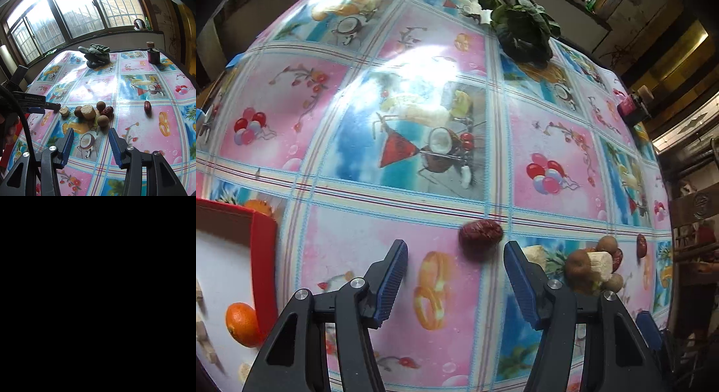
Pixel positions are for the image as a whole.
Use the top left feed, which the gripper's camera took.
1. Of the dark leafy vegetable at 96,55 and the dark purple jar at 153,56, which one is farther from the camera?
the dark leafy vegetable
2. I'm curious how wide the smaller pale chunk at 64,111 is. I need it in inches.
~1 inch
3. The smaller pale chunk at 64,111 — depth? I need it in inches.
~9 inches
